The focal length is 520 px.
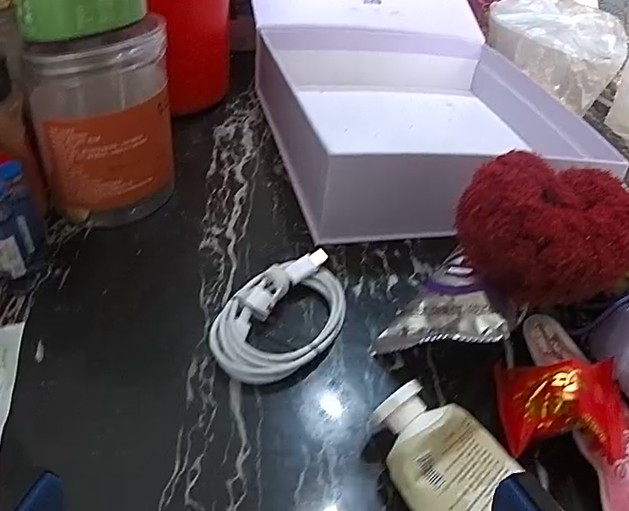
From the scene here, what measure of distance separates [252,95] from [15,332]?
297 mm

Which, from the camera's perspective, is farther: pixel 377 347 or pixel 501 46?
pixel 501 46

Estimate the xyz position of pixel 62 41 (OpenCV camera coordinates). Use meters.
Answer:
(-0.124, -0.112, 0.225)

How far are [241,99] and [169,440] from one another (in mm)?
319

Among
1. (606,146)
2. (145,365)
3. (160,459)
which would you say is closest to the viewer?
(160,459)

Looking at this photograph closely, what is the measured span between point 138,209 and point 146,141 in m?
0.044

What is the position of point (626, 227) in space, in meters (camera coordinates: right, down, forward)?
(0.148, -0.017, 0.214)

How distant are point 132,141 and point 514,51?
37.2 cm

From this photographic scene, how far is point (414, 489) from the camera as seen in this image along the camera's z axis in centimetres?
17.1

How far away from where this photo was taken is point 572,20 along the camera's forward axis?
1.481 feet

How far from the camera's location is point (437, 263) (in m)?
0.295

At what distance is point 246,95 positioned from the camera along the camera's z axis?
441 millimetres

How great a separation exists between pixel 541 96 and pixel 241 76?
10.71 inches

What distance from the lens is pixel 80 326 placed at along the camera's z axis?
234 mm

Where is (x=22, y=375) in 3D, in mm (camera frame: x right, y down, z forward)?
(-135, 53, 208)

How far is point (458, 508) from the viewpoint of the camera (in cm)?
16.8

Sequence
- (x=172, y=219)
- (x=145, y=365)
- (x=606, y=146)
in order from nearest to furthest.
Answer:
(x=145, y=365) → (x=172, y=219) → (x=606, y=146)

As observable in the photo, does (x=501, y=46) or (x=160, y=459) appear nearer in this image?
(x=160, y=459)

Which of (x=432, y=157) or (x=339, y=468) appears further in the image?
(x=432, y=157)

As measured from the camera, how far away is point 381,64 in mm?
461

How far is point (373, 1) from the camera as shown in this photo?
0.452 metres

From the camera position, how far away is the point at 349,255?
0.958 ft

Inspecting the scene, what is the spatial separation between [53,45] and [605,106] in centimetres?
60.6
